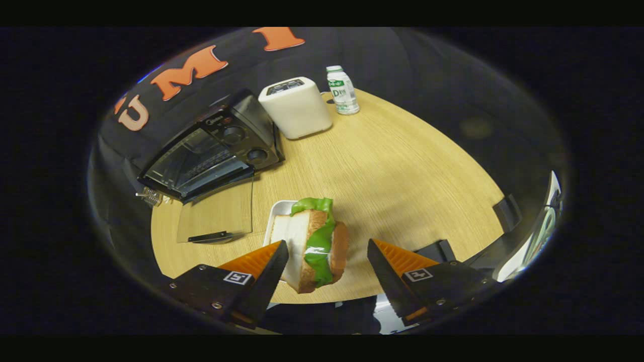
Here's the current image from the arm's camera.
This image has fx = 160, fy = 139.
Is the sandwich at (317,246) less than 290mm out from the lens?
=> yep
Is pixel (374,284) less than 90mm out from the lens?
=> nope
Is pixel (415,216) less than 400mm out from the lens?
=> yep
Is pixel (416,249) less than 100mm out from the lens?
=> nope
Is pixel (405,193) less than 100mm out from the lens?
=> nope
